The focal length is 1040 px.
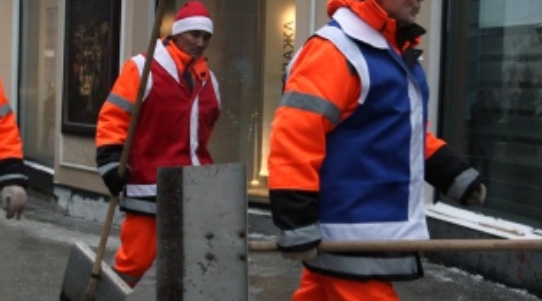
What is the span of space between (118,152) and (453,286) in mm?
2968

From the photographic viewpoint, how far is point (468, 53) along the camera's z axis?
26.2ft

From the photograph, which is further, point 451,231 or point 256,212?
point 256,212

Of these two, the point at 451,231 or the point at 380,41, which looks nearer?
the point at 380,41

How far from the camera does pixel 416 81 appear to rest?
364 centimetres

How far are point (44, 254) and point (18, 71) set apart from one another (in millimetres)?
6475

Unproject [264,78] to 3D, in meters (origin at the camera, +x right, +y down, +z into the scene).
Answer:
(-0.06, -0.70, 10.10)

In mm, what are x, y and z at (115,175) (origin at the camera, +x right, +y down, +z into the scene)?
(-763, 121, 5085)

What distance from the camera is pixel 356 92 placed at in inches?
138

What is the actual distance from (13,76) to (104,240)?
32.0ft

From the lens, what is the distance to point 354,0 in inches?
143

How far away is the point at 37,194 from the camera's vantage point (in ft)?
41.6

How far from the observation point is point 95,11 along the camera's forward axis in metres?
10.7

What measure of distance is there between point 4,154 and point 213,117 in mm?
1189

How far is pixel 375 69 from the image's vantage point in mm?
3527

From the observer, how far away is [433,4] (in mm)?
8081

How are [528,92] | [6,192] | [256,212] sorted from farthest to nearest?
[256,212] > [528,92] > [6,192]

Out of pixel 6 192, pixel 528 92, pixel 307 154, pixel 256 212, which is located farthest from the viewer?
pixel 256 212

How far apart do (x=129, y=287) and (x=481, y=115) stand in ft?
11.6

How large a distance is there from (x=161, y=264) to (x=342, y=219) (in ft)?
2.47

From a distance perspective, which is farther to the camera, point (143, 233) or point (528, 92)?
point (528, 92)

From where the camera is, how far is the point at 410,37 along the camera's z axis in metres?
3.66

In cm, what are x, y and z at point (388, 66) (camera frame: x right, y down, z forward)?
(40, -29, 357)
